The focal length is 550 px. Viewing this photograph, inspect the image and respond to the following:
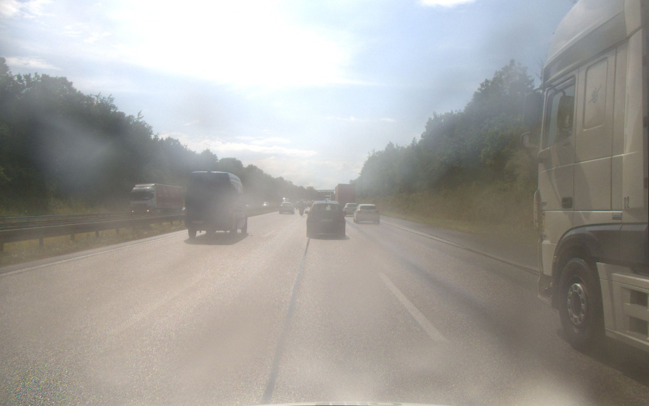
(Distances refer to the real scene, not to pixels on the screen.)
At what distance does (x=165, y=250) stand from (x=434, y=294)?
10.1 m

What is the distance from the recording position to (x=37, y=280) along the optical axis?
10.1 meters

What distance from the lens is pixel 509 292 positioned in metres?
9.48

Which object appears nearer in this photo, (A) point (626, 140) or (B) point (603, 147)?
(A) point (626, 140)

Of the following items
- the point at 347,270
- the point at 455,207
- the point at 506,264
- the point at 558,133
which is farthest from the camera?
the point at 455,207

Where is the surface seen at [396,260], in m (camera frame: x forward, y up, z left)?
(14.86, -1.57, -1.82)

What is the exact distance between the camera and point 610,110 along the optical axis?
5338mm

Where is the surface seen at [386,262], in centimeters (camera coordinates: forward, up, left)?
(1429, -155, -149)

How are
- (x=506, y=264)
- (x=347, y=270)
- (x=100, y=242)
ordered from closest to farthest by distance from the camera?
(x=347, y=270) → (x=506, y=264) → (x=100, y=242)

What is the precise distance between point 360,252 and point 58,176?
68994mm

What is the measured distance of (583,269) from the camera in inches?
228

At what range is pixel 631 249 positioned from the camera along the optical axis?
16.1 feet

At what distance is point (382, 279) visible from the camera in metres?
10.9

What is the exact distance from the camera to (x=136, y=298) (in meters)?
8.39

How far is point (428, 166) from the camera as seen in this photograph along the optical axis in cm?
6913

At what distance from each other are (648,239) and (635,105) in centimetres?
117

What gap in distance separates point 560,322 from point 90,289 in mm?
7411

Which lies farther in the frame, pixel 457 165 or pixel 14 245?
pixel 457 165

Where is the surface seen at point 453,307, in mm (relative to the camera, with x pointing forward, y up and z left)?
(7992, -1506, -1811)

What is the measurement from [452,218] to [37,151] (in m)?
54.4

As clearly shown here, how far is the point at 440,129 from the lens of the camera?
244 feet

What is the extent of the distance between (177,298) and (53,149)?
7153 cm

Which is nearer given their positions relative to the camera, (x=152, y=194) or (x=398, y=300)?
(x=398, y=300)
